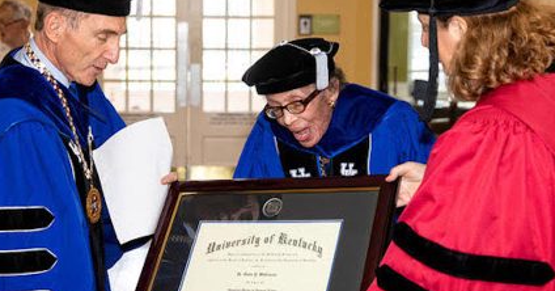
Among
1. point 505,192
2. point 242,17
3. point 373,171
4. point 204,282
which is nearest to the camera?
point 505,192

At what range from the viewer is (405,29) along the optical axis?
36.4ft

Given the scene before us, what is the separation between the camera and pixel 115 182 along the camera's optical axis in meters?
2.52

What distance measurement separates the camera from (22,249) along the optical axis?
2184 millimetres

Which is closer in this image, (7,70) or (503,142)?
(503,142)

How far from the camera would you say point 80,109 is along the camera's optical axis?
2582mm

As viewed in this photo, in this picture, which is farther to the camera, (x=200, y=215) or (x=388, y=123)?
(x=388, y=123)

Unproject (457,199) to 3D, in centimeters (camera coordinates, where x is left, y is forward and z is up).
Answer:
(-31, 167, -9)

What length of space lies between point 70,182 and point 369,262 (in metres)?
0.72

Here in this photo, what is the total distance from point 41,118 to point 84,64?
0.83ft

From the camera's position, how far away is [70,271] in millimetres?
2202

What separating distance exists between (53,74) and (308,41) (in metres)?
0.89

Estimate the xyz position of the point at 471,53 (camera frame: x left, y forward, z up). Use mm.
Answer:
(-347, 1737, 165)

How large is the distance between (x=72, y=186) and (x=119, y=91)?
31.7ft

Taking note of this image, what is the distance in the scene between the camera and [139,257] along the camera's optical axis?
2689mm

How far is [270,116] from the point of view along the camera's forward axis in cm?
301

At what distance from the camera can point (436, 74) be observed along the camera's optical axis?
72.5 inches

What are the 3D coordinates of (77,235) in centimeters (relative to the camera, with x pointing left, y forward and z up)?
(46, 223, -21)

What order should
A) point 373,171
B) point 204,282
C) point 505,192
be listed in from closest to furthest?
point 505,192, point 204,282, point 373,171

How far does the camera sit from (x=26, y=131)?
2213 millimetres

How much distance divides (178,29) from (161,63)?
18.4 inches

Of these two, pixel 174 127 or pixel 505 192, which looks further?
pixel 174 127

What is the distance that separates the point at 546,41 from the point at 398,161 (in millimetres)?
1215
